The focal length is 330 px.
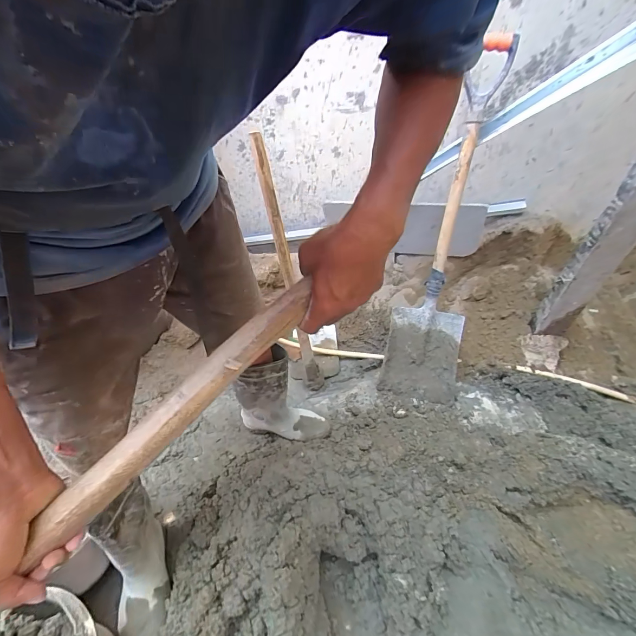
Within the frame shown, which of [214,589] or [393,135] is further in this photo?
[214,589]

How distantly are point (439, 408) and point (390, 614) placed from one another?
57.5cm

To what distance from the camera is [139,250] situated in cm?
42.8

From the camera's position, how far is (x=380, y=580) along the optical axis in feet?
2.36

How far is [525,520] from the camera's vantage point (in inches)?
29.74

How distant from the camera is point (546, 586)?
0.72 metres

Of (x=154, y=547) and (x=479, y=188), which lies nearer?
(x=154, y=547)

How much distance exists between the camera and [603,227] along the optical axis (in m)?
0.87

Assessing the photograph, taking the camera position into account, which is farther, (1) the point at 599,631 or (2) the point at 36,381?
(1) the point at 599,631

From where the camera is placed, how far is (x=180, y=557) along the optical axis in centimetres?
74.0

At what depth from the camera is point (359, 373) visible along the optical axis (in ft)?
3.91

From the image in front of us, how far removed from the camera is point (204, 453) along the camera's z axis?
99.3 centimetres

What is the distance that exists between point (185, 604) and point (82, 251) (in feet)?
2.30

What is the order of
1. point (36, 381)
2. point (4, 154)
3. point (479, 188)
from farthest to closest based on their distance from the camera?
point (479, 188) → point (36, 381) → point (4, 154)

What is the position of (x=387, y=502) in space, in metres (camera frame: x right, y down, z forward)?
(0.157, 0.416, 0.752)

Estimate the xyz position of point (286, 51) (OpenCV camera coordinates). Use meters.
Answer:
(-0.024, -0.209, 0.261)

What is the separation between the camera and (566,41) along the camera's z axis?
2.999ft

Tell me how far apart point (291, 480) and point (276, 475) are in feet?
0.12

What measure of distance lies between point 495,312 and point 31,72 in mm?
1321

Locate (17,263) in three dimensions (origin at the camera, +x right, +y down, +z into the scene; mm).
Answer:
(-305, -55, 338)

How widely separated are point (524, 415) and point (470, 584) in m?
0.53

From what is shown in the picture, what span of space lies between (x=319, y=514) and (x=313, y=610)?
16.8 centimetres

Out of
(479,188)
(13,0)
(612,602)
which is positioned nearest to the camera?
(13,0)
